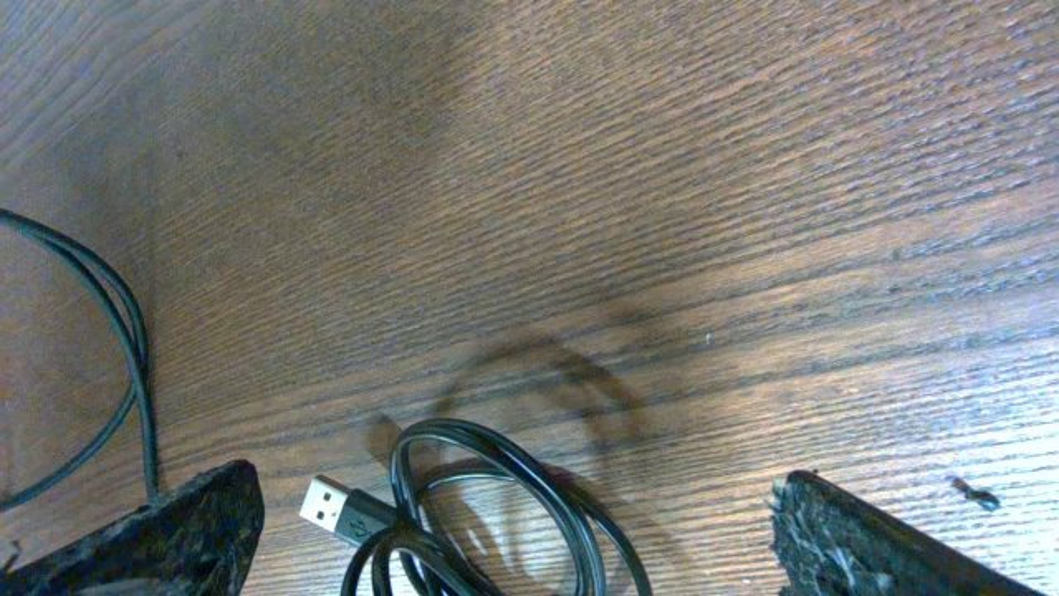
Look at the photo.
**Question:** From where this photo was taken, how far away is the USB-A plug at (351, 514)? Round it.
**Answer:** 6 inches

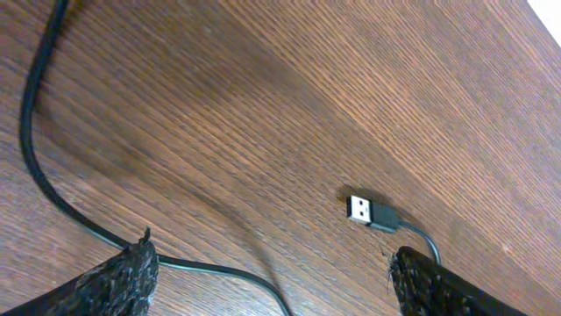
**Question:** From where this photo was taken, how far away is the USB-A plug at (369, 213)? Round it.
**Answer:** 6 inches

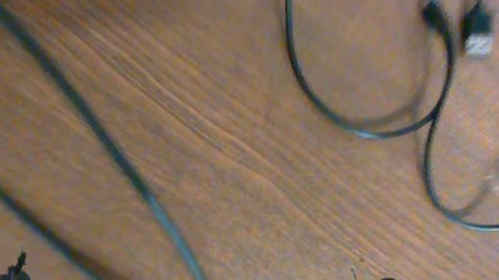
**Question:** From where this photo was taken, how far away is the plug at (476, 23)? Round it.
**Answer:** 10 inches

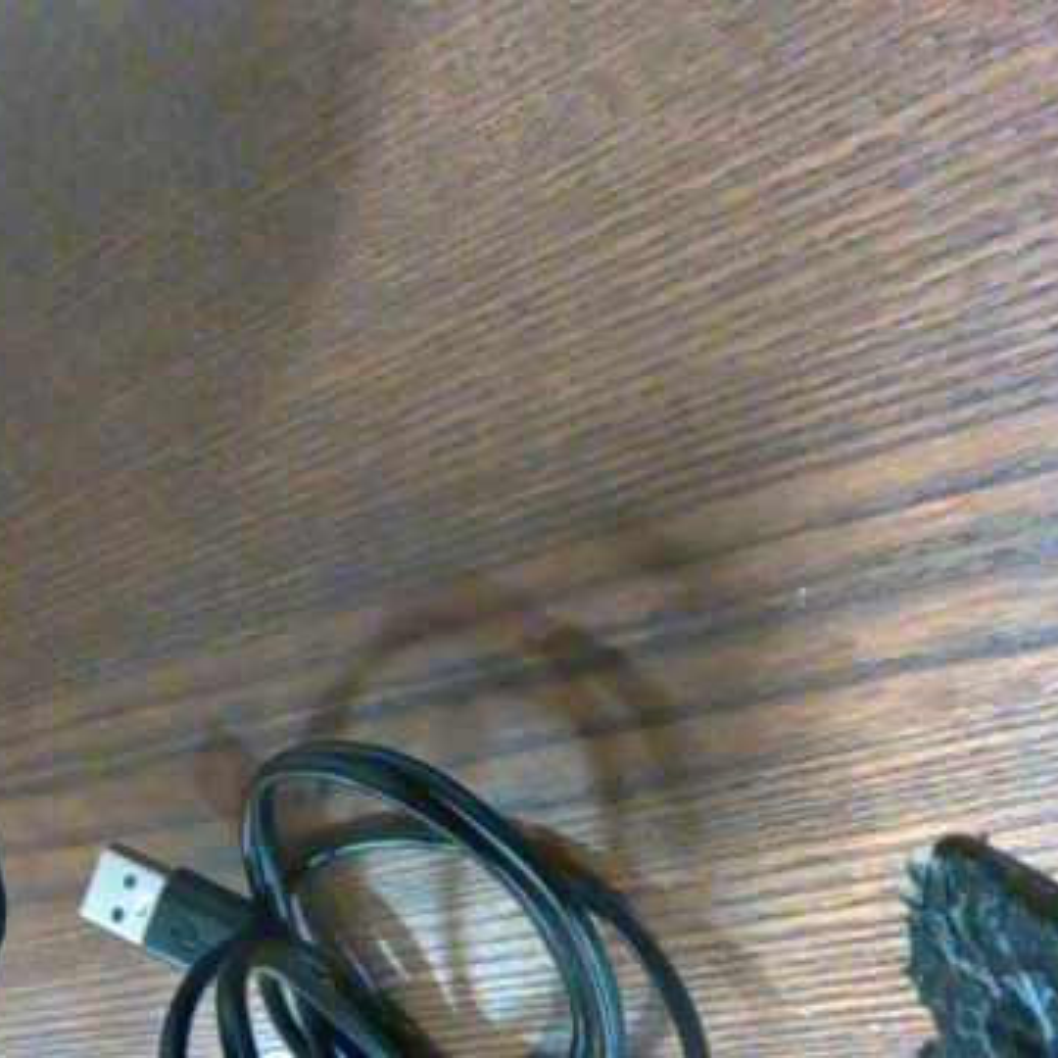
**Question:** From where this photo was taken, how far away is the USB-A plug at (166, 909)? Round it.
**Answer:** 6 inches

